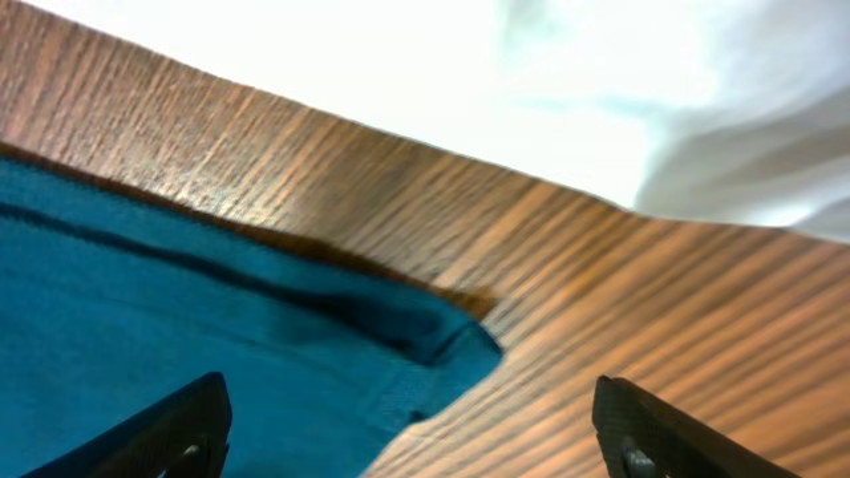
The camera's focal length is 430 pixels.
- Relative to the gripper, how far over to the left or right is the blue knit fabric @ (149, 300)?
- The lateral offset of the blue knit fabric from the gripper fingertips is 2.8in left.
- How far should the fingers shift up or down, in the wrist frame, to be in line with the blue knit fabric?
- In the wrist view, the vertical jog that puts the tool tip in line with the blue knit fabric is 0.4in up.
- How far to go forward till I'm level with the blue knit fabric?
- The forward distance from the fingertips along the gripper's axis to the blue knit fabric is 0.9in.
